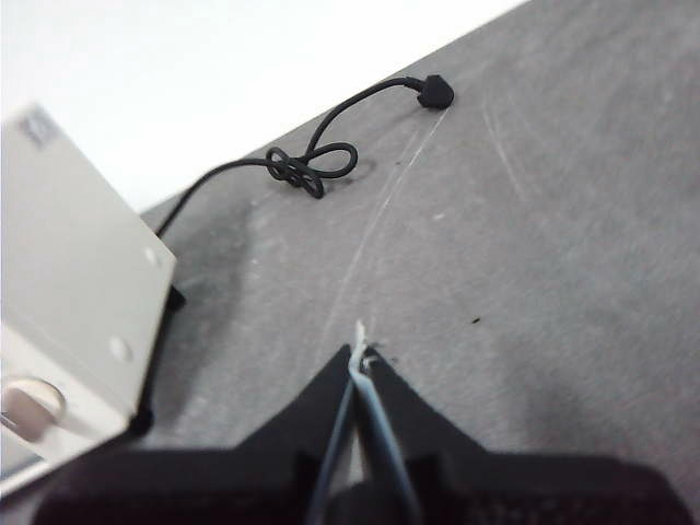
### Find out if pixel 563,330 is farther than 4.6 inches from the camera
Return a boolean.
true

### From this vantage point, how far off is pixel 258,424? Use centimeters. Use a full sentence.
Looking through the camera, pixel 258,424 is about 30.3 centimeters away.

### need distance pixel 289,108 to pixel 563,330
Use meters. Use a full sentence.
Pixel 289,108 and pixel 563,330 are 0.571 meters apart.

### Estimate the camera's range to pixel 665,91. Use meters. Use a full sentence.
From the lens, pixel 665,91 is about 0.365 meters away.

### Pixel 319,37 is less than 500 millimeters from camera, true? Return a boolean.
false

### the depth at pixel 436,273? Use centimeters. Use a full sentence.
From where the picture was taken, pixel 436,273 is about 33.2 centimeters away.

